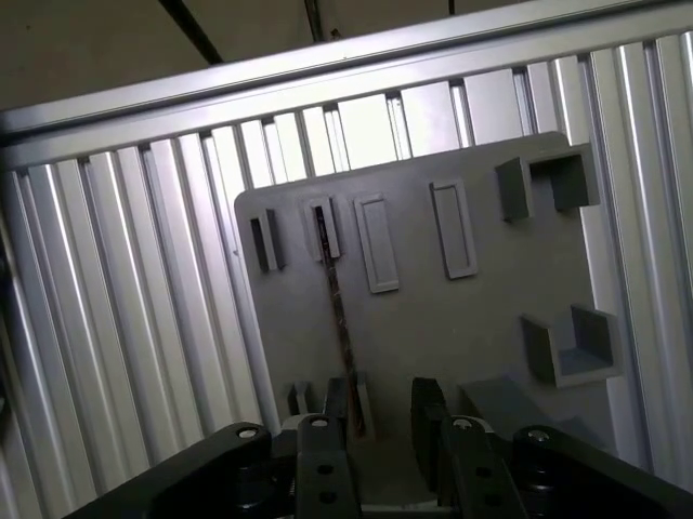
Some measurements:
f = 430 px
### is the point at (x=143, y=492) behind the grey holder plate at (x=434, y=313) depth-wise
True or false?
false

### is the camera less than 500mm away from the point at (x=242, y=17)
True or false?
false

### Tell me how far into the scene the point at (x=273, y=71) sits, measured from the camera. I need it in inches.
10.3in

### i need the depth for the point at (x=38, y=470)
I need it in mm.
283mm

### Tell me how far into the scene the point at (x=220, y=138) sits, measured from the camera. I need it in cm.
26.5cm

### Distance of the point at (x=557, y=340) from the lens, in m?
0.264m

